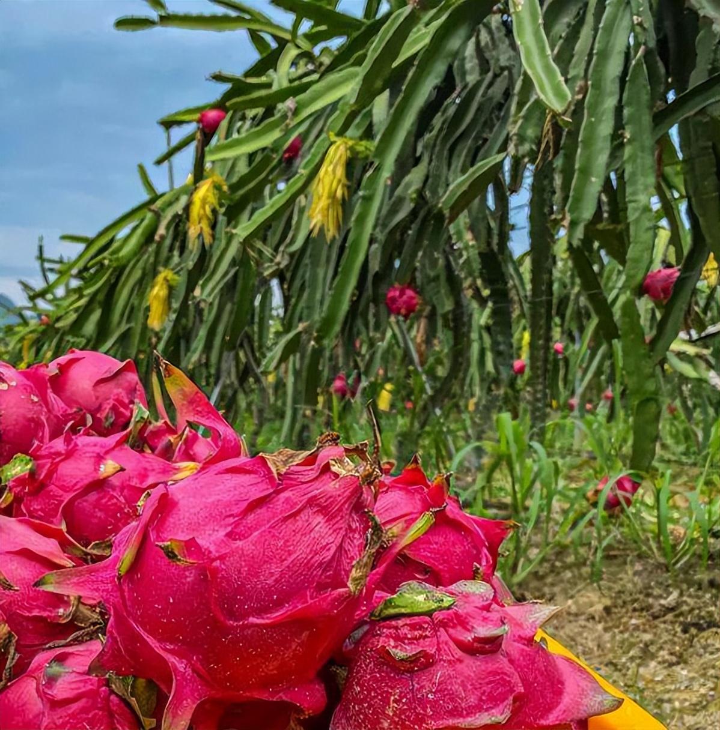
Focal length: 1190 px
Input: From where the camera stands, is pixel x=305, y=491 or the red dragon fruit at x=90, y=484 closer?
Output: pixel x=305, y=491
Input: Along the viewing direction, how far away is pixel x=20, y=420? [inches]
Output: 35.7 inches
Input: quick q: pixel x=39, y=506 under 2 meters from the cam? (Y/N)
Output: Y
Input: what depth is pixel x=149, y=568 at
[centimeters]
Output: 67.3 centimeters
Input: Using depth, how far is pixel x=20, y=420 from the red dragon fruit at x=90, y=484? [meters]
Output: 0.117 meters
